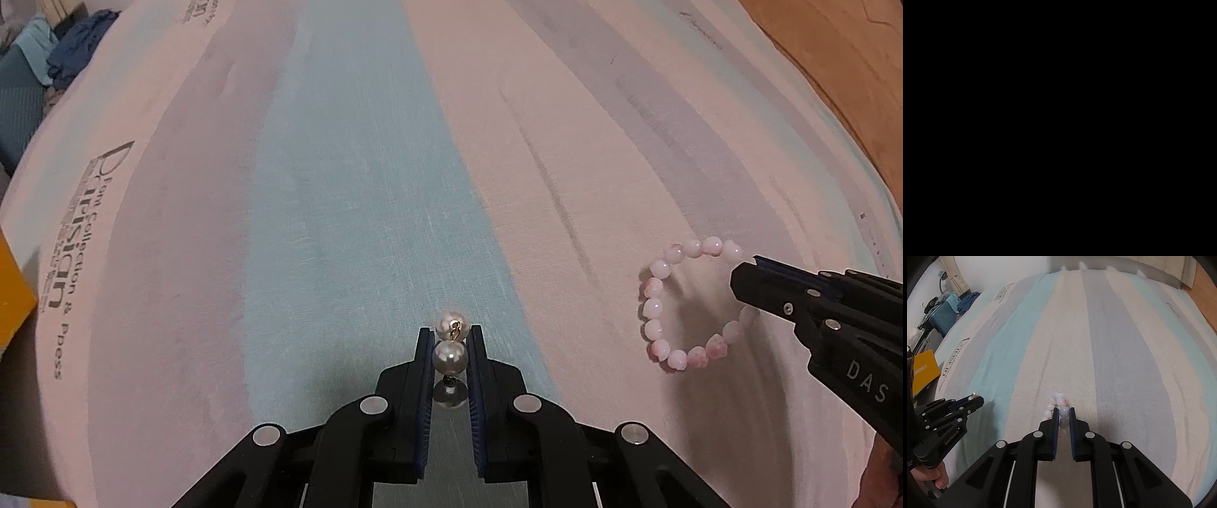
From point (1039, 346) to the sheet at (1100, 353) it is 13.6 centimetres.
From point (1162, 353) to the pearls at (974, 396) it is 40.7 centimetres.
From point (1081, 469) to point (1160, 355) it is 28.4 centimetres.
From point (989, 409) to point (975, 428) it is 5.7 centimetres.
